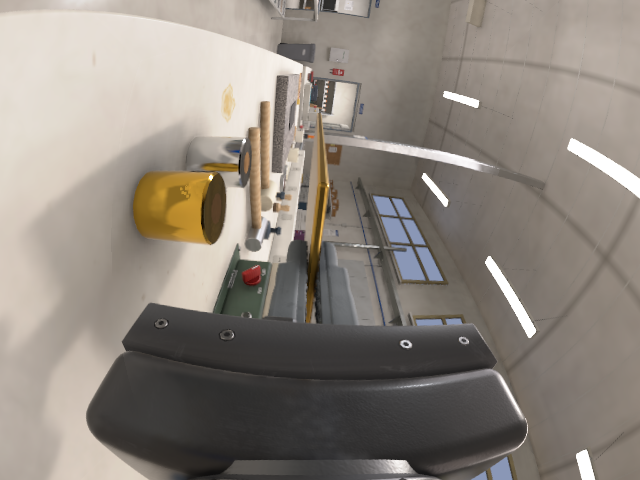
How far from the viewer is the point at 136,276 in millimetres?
170

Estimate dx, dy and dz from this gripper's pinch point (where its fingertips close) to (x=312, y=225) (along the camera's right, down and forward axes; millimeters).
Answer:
(2, -16, -47)

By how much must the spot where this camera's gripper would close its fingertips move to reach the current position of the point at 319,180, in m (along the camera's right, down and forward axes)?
(0.005, -0.033, -0.058)

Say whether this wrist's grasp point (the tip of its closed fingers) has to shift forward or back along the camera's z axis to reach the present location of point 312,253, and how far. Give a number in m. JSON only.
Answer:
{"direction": "back", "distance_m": 0.040}

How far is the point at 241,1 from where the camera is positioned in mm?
2139

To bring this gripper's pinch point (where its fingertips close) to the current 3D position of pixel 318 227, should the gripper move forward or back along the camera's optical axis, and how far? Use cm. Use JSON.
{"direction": "back", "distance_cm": 4.9}

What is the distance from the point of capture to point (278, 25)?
453.7 cm

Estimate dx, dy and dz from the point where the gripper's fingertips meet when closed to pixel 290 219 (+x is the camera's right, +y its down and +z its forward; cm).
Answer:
(-13.9, -11.0, 113.2)

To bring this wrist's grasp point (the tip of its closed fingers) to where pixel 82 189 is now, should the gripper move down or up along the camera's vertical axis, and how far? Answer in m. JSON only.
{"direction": "up", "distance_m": 0.038}

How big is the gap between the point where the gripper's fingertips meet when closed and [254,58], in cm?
46.2

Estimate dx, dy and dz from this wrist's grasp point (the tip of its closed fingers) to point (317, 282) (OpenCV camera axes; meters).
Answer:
(0.004, 0.011, -0.038)

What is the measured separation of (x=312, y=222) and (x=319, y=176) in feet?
0.070

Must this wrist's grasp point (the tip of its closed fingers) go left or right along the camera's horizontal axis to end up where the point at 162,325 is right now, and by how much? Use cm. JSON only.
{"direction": "left", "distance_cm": 4.0}

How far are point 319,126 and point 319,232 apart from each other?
4.35 inches

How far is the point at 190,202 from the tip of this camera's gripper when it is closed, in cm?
8.8

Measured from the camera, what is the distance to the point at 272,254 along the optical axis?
42.18 inches

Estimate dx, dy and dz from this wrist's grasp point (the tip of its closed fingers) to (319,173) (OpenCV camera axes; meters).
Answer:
(0.005, -0.038, -0.052)

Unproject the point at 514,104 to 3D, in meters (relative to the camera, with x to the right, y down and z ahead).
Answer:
(3.179, -2.214, 3.122)

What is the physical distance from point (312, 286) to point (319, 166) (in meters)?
0.061

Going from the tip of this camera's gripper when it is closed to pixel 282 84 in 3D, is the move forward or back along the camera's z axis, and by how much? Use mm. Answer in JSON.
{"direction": "forward", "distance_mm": 558}
